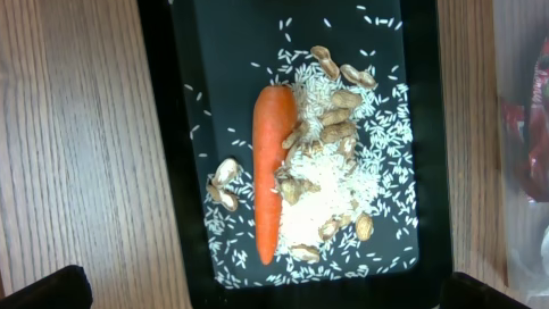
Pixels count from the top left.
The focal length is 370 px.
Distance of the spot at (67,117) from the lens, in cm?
about 28.9 centimeters
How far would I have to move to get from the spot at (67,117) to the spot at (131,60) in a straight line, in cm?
about 7.0 centimeters
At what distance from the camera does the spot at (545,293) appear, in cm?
about 27.8 centimeters
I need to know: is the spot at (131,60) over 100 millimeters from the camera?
yes
